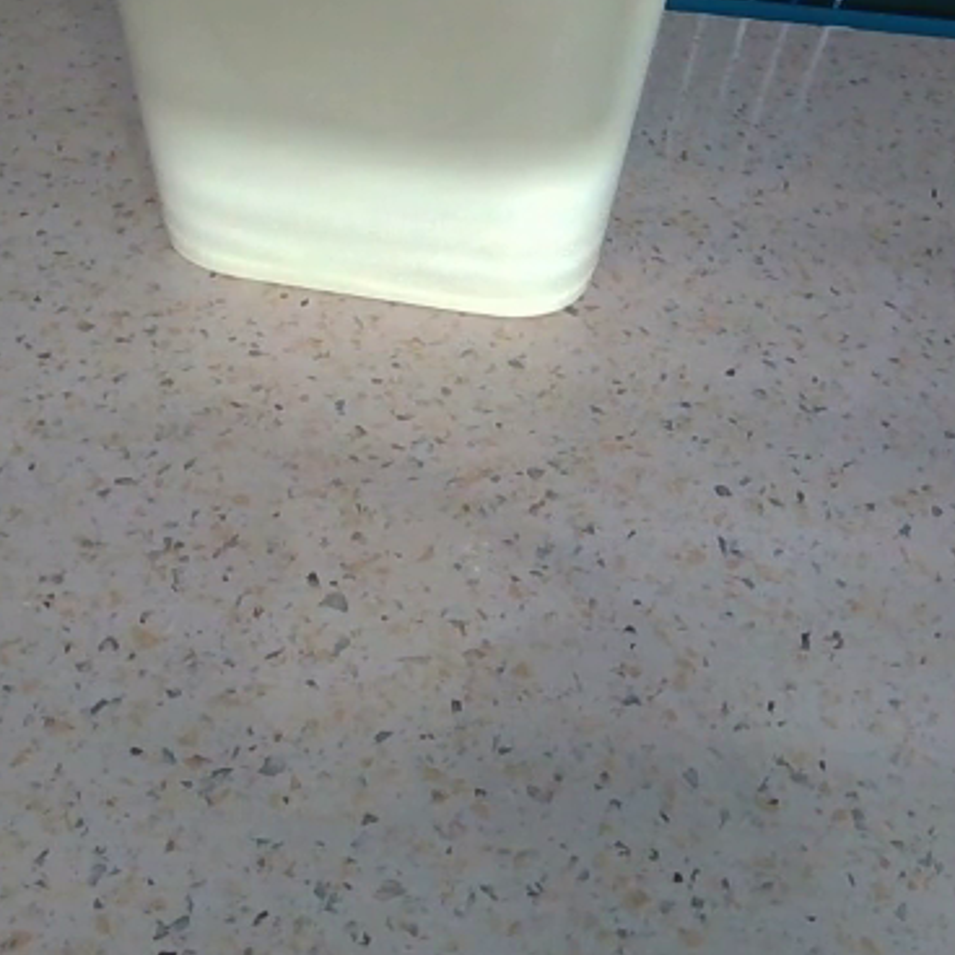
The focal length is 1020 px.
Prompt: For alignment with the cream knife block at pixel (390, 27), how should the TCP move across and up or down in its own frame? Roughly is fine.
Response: 1 in left, 2 in up

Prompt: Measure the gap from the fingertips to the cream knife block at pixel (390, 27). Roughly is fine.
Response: 6 in

